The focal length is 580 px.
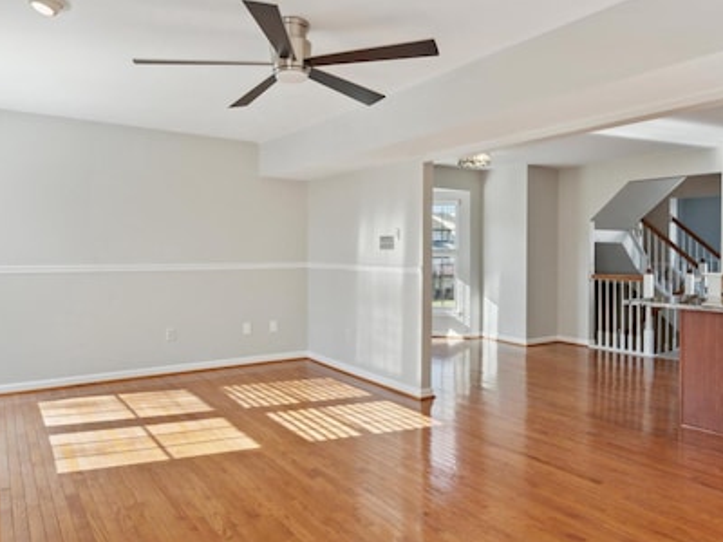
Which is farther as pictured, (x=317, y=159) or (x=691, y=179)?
(x=691, y=179)

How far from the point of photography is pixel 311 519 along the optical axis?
9.43ft

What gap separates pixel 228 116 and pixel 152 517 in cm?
355

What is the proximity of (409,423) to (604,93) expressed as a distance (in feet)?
8.79

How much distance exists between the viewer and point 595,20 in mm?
2939

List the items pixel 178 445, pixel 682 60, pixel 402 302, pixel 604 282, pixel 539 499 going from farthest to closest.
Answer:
pixel 604 282 → pixel 402 302 → pixel 178 445 → pixel 539 499 → pixel 682 60

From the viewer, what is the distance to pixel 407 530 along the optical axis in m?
2.76

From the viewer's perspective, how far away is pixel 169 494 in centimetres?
316

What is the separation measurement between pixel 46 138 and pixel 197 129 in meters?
1.37

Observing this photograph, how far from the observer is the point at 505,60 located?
136 inches

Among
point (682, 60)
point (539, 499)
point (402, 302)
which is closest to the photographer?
point (682, 60)

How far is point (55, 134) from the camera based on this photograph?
5.30 metres

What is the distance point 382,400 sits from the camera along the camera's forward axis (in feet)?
16.9

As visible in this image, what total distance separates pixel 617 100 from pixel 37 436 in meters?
4.33

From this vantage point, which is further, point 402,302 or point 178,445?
point 402,302

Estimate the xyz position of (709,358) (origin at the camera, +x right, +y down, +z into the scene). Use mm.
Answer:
(2487, 627, 4193)

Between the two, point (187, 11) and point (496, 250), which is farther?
point (496, 250)

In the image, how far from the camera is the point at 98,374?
221 inches

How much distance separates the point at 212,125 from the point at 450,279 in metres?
4.41

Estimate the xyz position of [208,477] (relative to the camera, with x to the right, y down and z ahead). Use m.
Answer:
(-0.89, 1.21, 3.39)

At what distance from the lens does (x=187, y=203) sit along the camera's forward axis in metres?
6.09

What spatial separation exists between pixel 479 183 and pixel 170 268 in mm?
4752

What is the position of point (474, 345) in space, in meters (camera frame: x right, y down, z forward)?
(1.53, 1.02, 7.93)
